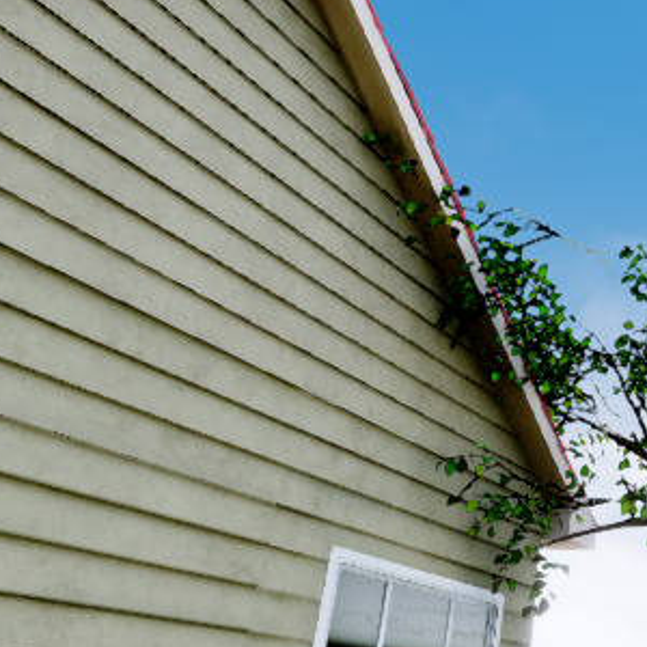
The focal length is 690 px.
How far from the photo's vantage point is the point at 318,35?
17.2 feet

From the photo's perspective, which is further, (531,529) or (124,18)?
(531,529)

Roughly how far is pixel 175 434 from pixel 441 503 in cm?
228

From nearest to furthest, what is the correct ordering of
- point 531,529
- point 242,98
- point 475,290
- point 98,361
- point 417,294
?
1. point 98,361
2. point 242,98
3. point 475,290
4. point 417,294
5. point 531,529

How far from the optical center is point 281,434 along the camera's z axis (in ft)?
14.1

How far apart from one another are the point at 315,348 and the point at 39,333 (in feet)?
5.56

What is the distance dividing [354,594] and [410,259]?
100 inches

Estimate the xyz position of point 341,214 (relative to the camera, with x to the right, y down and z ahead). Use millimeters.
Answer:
(161, -727, 5027)

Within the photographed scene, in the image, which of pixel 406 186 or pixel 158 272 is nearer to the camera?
pixel 158 272

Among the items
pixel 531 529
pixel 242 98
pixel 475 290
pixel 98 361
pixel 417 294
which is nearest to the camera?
pixel 98 361

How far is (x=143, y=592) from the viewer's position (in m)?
3.51

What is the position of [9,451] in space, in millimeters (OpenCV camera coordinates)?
(-1397, 606, 3285)

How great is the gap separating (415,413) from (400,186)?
5.77 ft

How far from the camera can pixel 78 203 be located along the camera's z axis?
149 inches

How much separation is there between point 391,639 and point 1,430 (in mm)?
2882

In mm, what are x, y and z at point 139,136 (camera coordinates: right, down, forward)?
(-958, -965, 4105)

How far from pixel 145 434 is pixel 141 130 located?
1.66m

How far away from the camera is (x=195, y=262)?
4155mm

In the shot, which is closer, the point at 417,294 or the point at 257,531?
the point at 257,531

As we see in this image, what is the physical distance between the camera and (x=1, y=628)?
3.07 m

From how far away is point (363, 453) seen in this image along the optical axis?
4.69m

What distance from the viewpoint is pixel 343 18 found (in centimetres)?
521

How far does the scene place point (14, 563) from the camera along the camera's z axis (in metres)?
3.17
